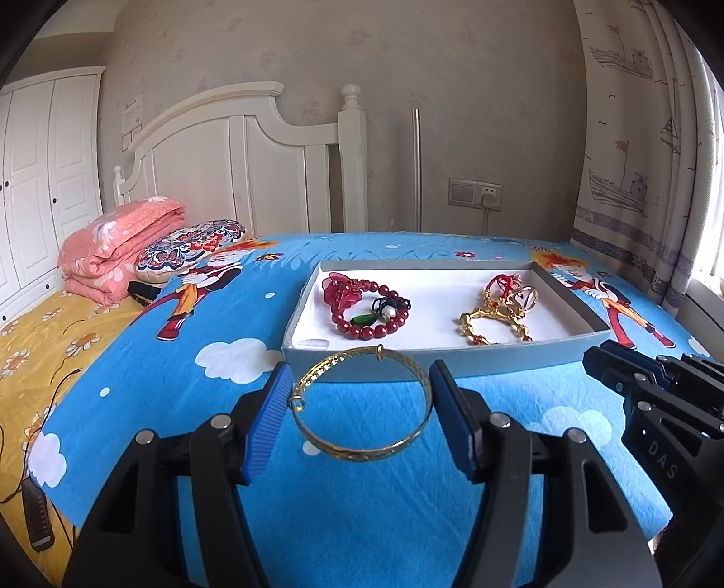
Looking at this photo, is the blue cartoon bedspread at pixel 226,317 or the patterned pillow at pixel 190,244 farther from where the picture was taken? The patterned pillow.
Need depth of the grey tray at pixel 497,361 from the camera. Roughly 19.3 cm.
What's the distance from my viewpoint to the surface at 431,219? Roughly 87.7 cm.
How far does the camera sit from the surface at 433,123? Roughly 73.4 cm.
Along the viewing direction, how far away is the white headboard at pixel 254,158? Roughly 88.0 cm.
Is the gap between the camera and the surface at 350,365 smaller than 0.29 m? Yes.
